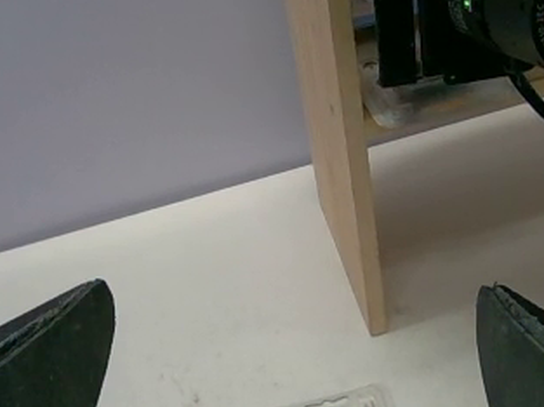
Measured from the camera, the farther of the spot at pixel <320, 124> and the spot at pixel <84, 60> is the spot at pixel <84, 60>.
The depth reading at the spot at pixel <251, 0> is 67.9 centimeters.
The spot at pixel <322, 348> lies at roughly 58.3 centimeters from the camera.
